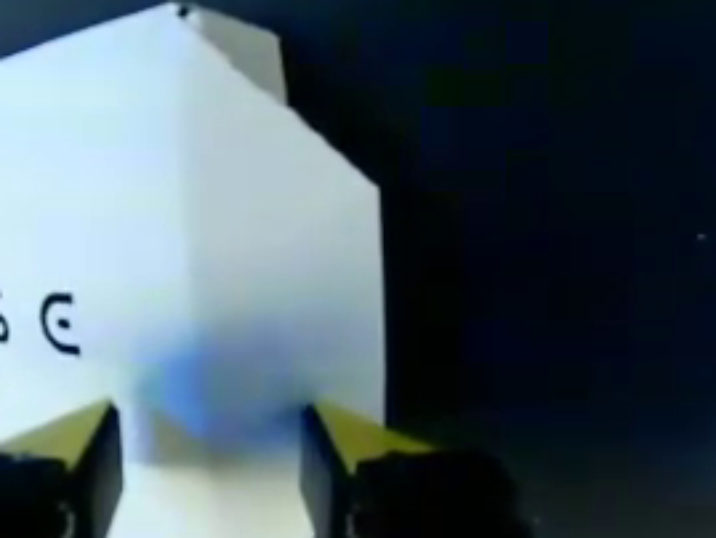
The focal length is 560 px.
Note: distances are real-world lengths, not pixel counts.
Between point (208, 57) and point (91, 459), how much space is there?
0.076m

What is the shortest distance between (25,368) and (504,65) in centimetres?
14.0

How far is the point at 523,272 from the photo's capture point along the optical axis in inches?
5.09

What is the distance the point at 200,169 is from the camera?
0.101m

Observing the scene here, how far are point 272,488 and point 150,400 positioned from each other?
3.4cm

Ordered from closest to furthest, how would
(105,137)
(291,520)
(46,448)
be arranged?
(46,448) < (105,137) < (291,520)

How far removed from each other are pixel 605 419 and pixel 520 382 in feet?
0.088

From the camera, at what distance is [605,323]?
0.127 metres

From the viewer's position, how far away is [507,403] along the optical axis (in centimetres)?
13.8

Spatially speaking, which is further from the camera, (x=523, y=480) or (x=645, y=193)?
(x=523, y=480)

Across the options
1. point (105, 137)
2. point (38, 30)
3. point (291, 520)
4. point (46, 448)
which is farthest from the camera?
point (38, 30)

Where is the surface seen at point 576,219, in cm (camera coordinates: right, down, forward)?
(5.1, -1.0, 12.3)

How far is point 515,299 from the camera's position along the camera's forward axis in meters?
0.131

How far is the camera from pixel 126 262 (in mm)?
108

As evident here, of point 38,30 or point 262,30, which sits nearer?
point 262,30

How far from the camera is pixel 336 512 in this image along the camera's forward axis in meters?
0.091

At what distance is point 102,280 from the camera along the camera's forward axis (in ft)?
0.365

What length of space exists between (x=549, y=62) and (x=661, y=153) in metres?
0.034

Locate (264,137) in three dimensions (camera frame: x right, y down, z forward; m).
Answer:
(-0.017, -0.025, 0.102)

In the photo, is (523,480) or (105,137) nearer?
(105,137)

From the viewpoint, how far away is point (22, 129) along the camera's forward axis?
10.9 centimetres

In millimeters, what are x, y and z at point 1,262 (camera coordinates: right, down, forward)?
(-89, 0, 120)

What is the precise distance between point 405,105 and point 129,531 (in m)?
0.129
